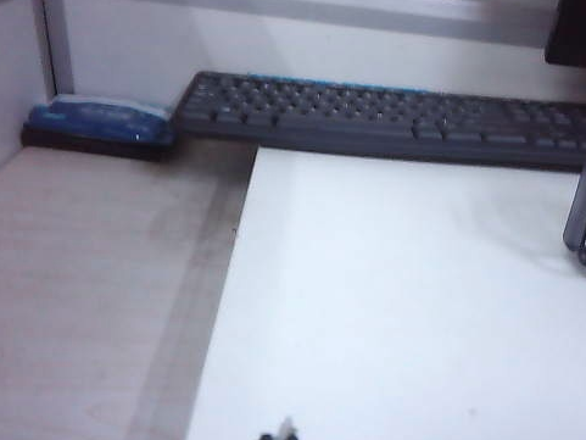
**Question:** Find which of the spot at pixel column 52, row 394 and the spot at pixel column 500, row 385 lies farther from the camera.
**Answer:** The spot at pixel column 52, row 394

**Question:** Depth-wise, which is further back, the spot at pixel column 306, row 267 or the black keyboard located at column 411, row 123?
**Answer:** The black keyboard located at column 411, row 123

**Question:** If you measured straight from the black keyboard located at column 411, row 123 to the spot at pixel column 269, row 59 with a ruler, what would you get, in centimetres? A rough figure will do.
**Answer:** Approx. 18 cm

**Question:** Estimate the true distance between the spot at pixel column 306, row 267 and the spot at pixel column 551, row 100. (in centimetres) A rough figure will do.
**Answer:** Approx. 39 cm

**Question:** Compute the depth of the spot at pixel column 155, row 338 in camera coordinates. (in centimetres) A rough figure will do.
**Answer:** Approx. 33 cm

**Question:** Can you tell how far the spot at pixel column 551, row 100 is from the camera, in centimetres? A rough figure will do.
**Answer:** Approx. 56 cm

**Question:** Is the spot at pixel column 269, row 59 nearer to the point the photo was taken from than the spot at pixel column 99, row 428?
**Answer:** No

